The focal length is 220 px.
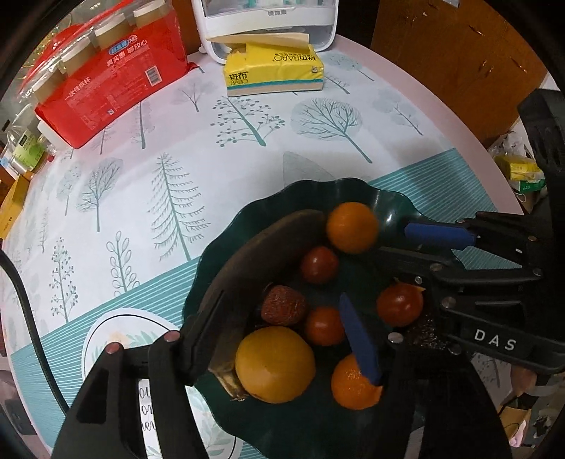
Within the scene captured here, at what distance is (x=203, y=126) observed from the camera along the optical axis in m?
0.24

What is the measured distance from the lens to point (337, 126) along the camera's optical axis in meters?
0.23

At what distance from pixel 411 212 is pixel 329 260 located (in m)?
0.09

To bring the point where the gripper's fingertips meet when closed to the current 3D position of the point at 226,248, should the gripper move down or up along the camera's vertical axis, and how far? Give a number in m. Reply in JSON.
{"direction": "up", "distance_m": 0.028}

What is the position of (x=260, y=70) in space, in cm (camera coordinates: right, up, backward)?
(-2.7, 22.0, -21.9)

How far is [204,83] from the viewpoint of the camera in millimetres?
279

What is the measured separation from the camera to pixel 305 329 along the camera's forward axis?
0.464 feet

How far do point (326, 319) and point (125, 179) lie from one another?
0.27 m

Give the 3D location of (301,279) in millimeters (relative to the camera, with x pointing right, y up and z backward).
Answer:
(15, -30, -161)

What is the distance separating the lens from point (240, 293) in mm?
136

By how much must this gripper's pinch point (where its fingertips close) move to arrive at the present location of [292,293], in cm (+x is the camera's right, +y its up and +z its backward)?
(0.8, -0.1, -0.9)

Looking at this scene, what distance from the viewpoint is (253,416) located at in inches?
4.76

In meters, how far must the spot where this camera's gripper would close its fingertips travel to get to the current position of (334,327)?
0.04

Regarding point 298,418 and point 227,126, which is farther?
point 227,126

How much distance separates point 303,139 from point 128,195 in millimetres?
216

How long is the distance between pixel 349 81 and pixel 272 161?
0.718 feet

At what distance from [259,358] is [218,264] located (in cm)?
7.4

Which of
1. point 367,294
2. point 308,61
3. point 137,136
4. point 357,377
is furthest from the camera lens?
point 137,136

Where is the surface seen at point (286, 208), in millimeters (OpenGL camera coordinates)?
(4, 24, -170)

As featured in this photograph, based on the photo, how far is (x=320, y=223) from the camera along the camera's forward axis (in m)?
0.16

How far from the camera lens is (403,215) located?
168 mm

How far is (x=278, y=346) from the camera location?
113 mm

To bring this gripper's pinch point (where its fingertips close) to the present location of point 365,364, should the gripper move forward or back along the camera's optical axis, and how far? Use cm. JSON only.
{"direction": "back", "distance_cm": 5.7}

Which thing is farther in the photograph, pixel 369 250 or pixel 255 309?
pixel 369 250

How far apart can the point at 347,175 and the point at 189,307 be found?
187 millimetres

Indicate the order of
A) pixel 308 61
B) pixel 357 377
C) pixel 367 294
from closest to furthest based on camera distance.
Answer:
pixel 357 377, pixel 367 294, pixel 308 61

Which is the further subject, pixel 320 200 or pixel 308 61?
pixel 308 61
